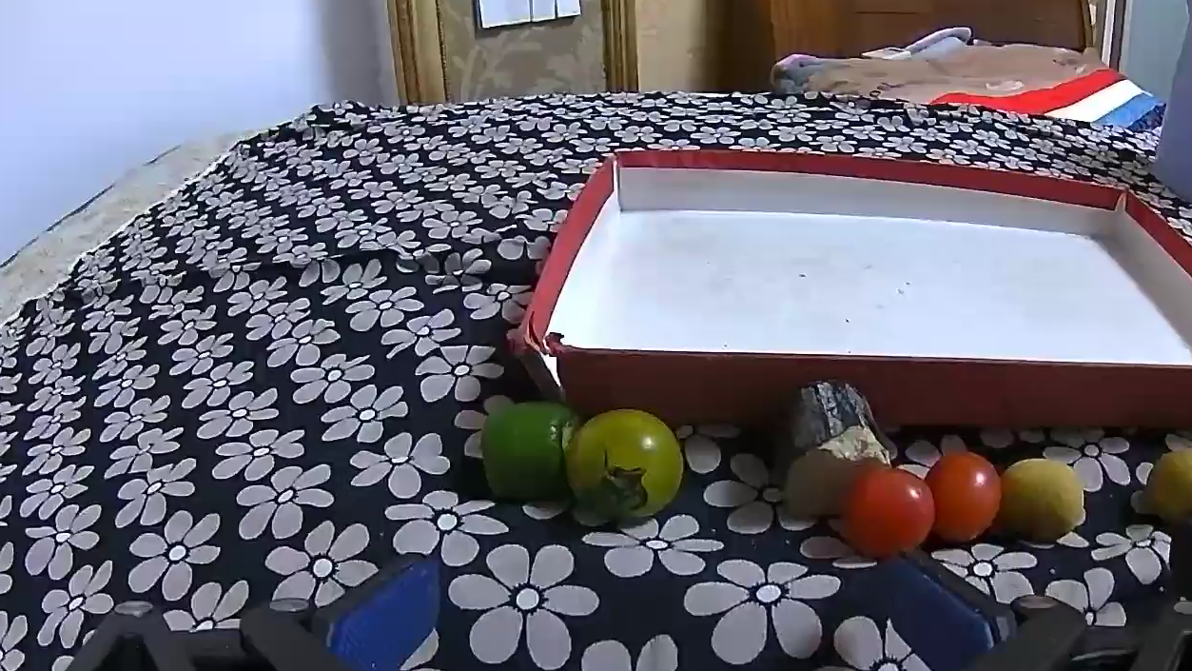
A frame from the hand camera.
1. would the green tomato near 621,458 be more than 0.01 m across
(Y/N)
Y
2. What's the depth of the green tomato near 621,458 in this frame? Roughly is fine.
In this image, the depth of the green tomato near 621,458 is roughly 20 cm.
